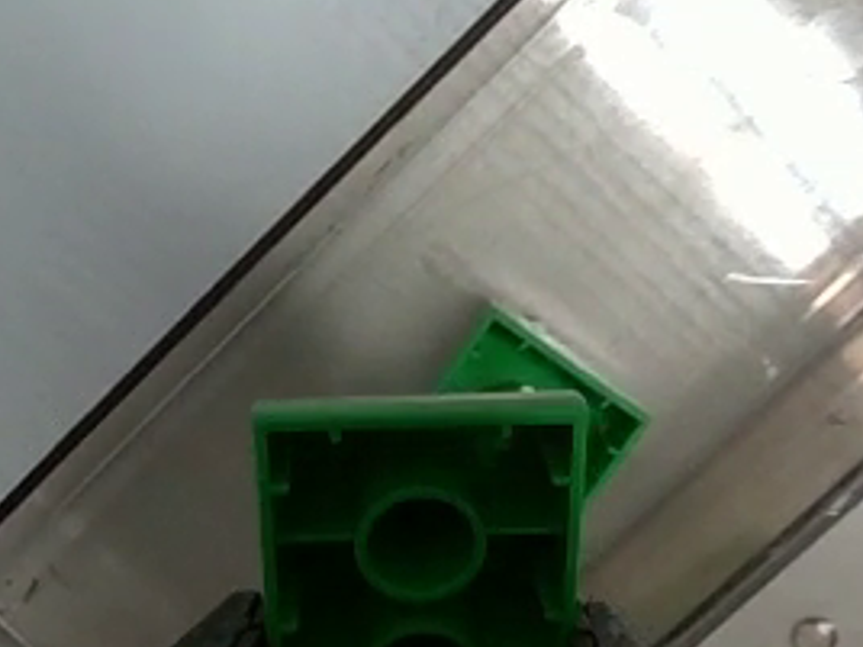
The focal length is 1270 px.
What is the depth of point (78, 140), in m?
0.22
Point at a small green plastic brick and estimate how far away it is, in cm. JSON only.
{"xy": [420, 516], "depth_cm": 13.4}
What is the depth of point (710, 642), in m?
0.24
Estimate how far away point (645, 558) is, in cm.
23.5
